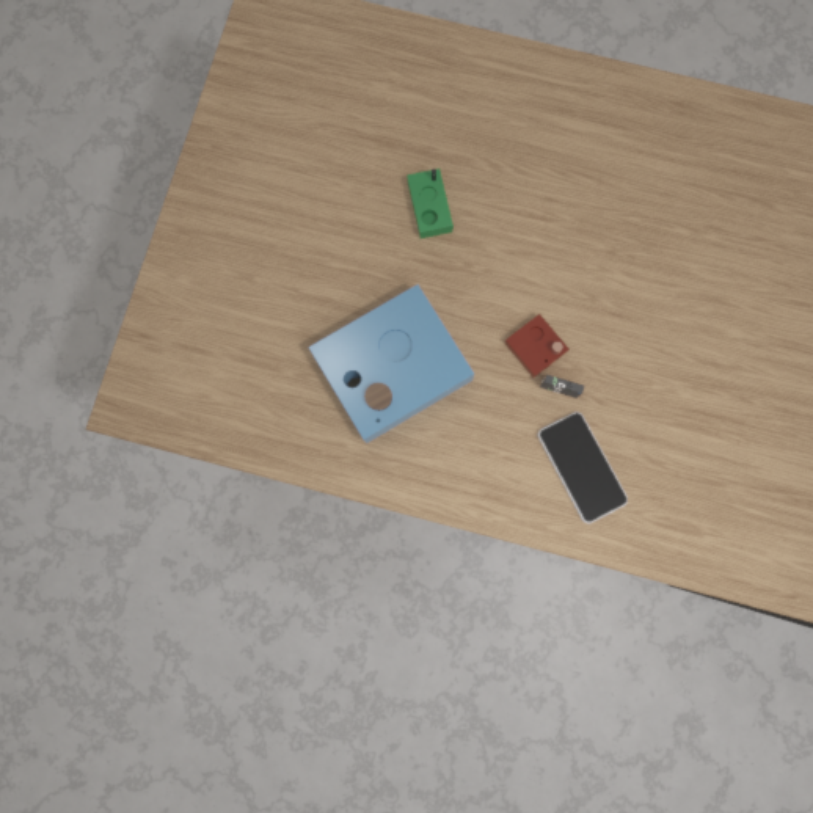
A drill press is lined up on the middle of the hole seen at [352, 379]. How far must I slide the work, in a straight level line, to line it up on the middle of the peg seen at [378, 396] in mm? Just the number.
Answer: 45
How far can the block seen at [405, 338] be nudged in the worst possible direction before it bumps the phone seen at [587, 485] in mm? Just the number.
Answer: 120
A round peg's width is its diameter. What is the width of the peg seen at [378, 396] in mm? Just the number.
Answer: 38
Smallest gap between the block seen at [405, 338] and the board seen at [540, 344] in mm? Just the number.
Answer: 69
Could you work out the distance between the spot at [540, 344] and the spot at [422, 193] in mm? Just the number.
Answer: 286
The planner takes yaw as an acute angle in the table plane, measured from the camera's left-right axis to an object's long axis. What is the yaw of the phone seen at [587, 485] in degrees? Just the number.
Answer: 64
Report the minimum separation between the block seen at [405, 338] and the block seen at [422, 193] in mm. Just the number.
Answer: 87
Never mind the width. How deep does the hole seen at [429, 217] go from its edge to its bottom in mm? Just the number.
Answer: 11
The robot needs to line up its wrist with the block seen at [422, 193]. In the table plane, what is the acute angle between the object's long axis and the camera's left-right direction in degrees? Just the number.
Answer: 78
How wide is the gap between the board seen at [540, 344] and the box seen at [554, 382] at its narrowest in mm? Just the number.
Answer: 10
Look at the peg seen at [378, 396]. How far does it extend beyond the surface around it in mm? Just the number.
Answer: 8
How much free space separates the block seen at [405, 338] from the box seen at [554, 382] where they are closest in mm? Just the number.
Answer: 98
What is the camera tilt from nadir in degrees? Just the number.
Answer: 11
